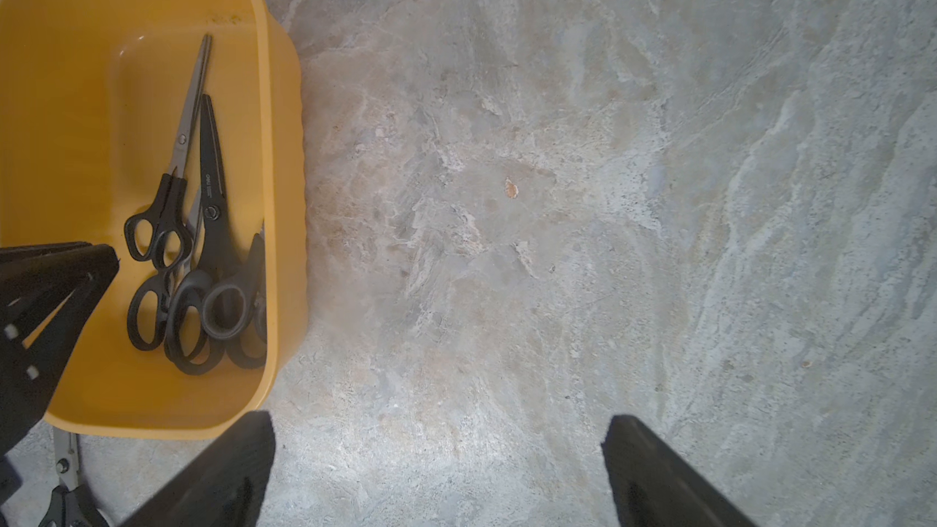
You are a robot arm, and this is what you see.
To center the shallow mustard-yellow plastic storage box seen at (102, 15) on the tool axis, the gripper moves 21.1 centimeters left and 9.0 centimeters up.
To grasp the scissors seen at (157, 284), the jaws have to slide left.
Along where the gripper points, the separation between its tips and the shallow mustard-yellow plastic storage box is 19.5 centimeters.
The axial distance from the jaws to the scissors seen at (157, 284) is 15.3 centimeters.
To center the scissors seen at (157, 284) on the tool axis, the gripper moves 20.1 centimeters left and 7.0 centimeters down.
